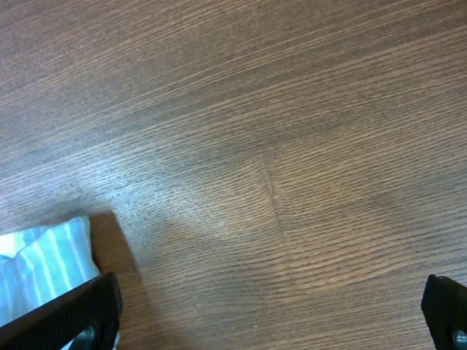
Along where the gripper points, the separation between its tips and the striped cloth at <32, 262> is 12.1 centimeters.
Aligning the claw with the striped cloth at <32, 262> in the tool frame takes 19.5 centimeters left and 9.5 centimeters down.
